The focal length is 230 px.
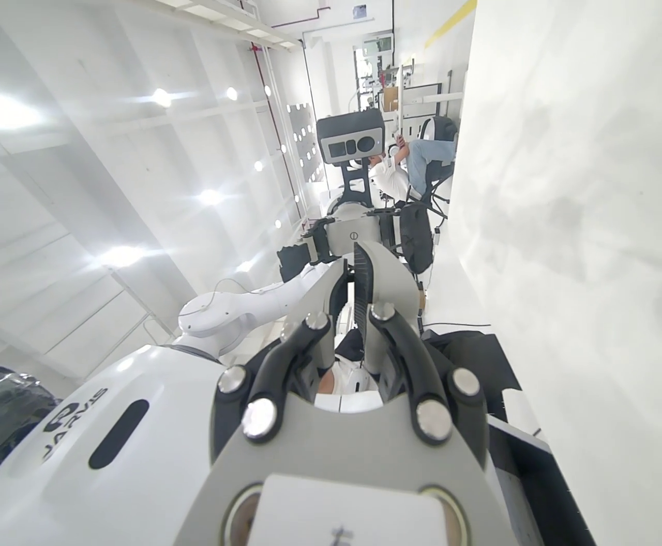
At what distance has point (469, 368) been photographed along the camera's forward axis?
0.788 meters

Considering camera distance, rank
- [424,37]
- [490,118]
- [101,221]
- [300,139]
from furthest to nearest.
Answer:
1. [300,139]
2. [424,37]
3. [101,221]
4. [490,118]

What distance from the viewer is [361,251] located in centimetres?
11.1

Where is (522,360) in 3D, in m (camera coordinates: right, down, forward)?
(0.189, 0.115, 0.254)

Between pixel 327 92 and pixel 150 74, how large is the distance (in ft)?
11.012

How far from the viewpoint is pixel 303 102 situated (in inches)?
219.13

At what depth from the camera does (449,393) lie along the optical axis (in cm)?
6.8

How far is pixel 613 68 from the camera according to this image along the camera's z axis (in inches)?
5.72

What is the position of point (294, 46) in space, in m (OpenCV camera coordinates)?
(-1.287, -4.720, 5.206)

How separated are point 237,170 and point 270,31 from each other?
3145 mm

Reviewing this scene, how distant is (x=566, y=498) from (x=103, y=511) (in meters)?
0.688

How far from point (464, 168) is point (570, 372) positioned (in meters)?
0.353

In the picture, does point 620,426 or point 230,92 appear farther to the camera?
point 230,92

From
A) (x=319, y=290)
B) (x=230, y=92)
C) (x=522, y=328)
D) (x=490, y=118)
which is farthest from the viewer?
(x=230, y=92)

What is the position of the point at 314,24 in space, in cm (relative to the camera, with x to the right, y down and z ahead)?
(-77.8, -489.3, 488.0)

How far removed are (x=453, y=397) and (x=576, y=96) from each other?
241mm

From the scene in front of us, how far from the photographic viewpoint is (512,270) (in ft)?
0.875

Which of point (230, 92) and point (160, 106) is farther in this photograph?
point (230, 92)

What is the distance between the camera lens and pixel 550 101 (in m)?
0.202

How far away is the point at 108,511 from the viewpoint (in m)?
0.240

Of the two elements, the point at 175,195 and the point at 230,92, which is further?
the point at 230,92

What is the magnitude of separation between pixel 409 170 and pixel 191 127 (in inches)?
136.59

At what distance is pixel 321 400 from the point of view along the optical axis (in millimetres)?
383
